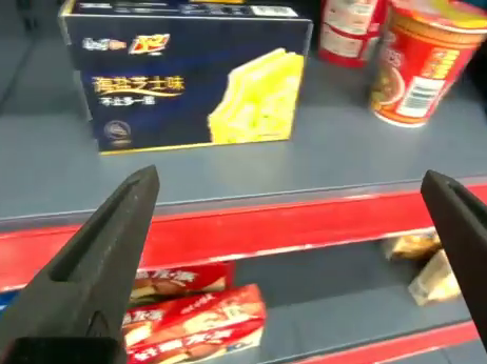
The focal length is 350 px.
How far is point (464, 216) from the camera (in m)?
0.098
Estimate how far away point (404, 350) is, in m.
0.654
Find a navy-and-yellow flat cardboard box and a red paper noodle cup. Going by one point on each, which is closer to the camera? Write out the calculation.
Navy-and-yellow flat cardboard box: pixel (186, 89), depth ≈ 26.5 cm
Red paper noodle cup: pixel (423, 68), depth ≈ 32.0 cm
Comparison: 26.5 < 32.0
Closer to the camera: navy-and-yellow flat cardboard box
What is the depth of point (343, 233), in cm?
29.4
